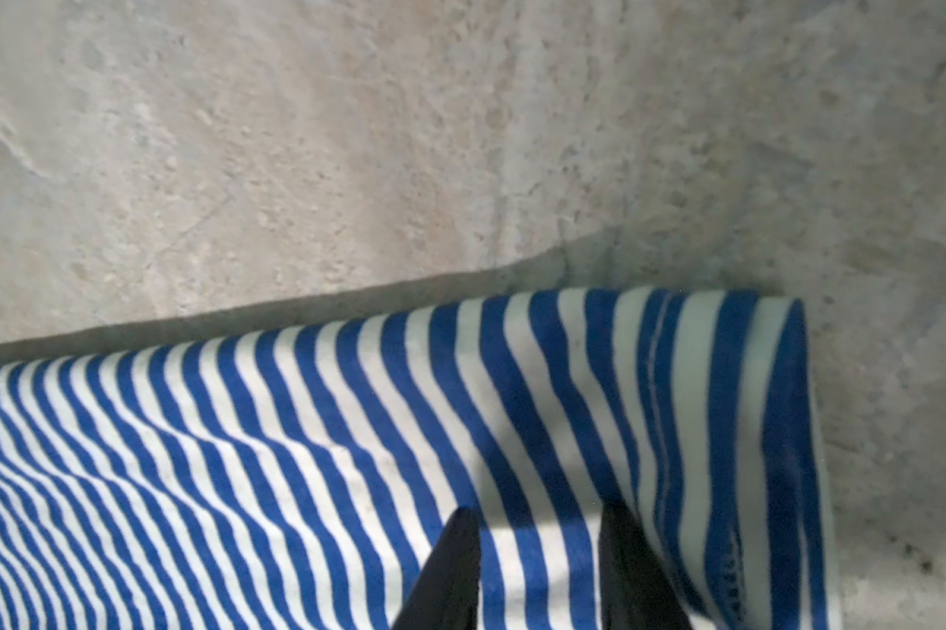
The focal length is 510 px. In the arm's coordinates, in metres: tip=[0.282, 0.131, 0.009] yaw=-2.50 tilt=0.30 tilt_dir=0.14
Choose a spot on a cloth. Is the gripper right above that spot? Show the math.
Cloth: pixel (159, 524)
Where the gripper would land: (532, 528)
Gap right in the image ≈ -0.098 m
Gap up in the image ≈ -0.026 m
Image right, in the arm's axes = (cos(yaw), sin(yaw)) = (cos(-2.50), sin(-2.50)) = (-0.801, -0.598)
Image up, in the arm's axes = (-sin(yaw), cos(yaw)) = (0.598, -0.801)
Move = gap right × image right + gap up × image up = -0.098 × (-0.801, -0.598) + (-0.026) × (0.598, -0.801) = (0.063, 0.079) m
New position = tip + move = (0.282, 0.131) + (0.063, 0.079) = (0.345, 0.210) m
Distance to move = √(0.063² + 0.079²) = 0.101 m
Lined up (within 0.02 m)? 0.101 ≥ 0.02, so no
